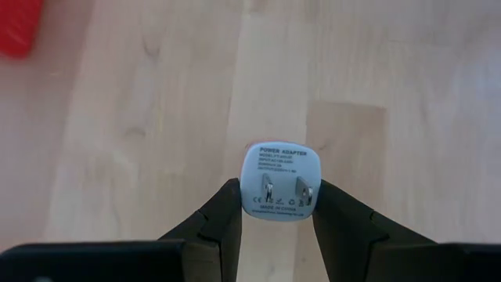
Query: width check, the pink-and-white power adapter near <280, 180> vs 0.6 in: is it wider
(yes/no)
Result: yes
